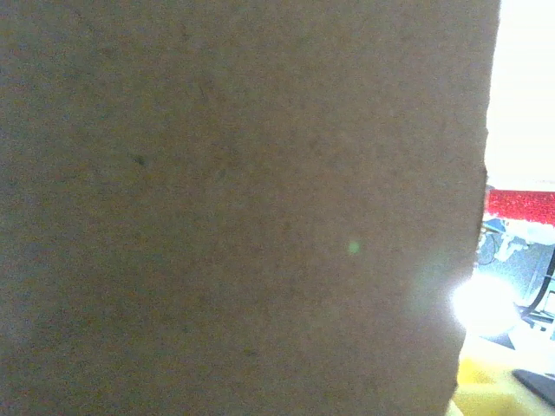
Taking depth into account, the surface at column 146, row 217 and the surface at column 539, row 125 are twenty-two centimetres apart.
The estimated depth of the surface at column 339, row 167 from the camera is five centimetres.
The surface at column 133, row 127 and the surface at column 339, row 167 are three centimetres apart.
The Euclidean distance from the surface at column 54, row 376 to the surface at column 143, row 144 measures three centimetres.
Relative to the camera, the surface at column 539, row 125 sits at a depth of nineteen centimetres.
